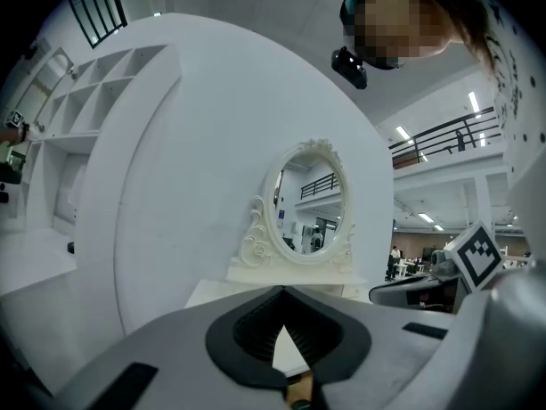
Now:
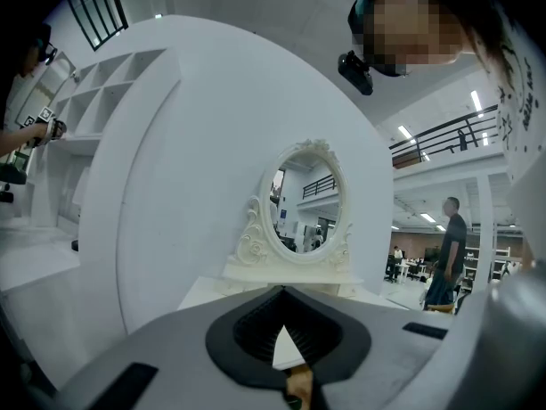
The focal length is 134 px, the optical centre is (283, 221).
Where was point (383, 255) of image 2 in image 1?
[384, 255]
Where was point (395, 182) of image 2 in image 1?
[395, 182]
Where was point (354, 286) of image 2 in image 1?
[358, 287]
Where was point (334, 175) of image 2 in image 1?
[336, 174]
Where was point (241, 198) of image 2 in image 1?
[244, 198]
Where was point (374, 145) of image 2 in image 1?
[375, 145]
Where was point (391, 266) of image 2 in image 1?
[390, 266]
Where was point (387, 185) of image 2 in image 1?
[388, 185]
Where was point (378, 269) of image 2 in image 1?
[380, 269]
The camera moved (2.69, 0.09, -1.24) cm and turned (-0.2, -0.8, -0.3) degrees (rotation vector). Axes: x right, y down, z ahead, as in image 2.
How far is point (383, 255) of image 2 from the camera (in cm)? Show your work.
Match in image 1: (384, 255)
Lens distortion: too large to triangulate
Estimated depth ≈ 96.7 cm
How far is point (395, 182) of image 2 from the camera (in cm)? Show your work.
Match in image 1: (395, 182)
Lens distortion: too large to triangulate
Estimated depth ≈ 262.8 cm
